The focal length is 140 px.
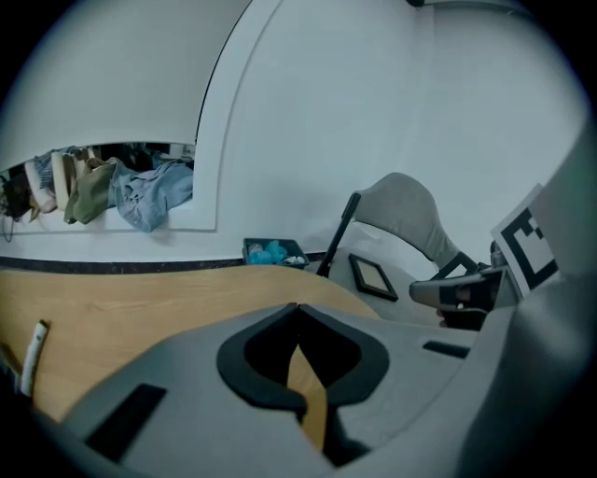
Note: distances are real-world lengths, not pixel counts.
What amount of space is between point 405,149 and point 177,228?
1354mm

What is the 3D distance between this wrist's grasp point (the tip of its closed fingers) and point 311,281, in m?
0.16

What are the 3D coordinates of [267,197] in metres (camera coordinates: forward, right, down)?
(0.634, -0.146, -0.176)

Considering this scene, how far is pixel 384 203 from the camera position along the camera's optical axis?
0.55 metres

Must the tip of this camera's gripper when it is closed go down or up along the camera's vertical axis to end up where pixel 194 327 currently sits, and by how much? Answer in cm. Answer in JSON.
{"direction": "down", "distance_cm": 5.9}

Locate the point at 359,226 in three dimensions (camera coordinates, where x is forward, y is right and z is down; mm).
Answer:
(963, 434, -64)

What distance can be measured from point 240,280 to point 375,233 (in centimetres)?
95.4

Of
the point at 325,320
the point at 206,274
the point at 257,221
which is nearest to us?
the point at 325,320

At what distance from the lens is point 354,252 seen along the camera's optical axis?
1.592ft

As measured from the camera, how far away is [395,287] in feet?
1.15

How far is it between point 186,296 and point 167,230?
51.7 centimetres

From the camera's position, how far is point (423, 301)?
0.390 ft

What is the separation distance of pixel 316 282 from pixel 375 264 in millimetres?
250

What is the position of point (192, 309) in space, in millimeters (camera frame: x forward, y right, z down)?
(148, -140, 98)

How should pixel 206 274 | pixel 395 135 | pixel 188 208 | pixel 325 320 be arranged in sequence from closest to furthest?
1. pixel 325 320
2. pixel 206 274
3. pixel 188 208
4. pixel 395 135

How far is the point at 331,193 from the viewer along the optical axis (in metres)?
0.81

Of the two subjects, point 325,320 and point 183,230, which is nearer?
point 325,320

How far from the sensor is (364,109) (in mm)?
580

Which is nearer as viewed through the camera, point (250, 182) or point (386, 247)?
point (250, 182)

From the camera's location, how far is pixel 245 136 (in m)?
0.45

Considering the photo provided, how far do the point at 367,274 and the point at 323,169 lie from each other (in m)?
0.57

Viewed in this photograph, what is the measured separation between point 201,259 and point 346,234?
958mm

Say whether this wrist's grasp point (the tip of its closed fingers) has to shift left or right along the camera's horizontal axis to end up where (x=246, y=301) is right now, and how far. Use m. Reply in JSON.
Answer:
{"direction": "left", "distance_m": 0.085}

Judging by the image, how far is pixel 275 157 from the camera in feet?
1.80

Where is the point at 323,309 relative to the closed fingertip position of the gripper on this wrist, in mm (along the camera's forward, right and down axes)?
(-17, 9, -1)

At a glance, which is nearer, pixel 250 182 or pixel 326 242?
pixel 250 182

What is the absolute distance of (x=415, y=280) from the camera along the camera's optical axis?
17.80 inches
